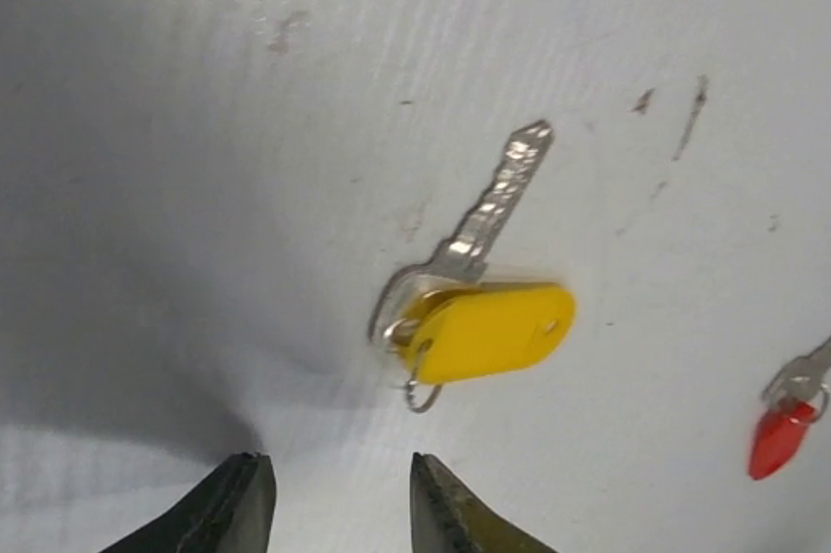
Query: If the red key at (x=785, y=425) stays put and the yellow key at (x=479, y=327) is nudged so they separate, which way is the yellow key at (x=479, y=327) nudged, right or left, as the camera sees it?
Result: left
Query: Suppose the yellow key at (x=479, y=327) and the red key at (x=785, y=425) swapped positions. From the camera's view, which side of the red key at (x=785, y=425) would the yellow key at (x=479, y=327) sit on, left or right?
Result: right
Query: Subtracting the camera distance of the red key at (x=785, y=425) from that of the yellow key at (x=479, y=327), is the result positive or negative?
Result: negative
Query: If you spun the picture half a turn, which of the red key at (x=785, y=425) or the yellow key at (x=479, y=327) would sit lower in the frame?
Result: the yellow key
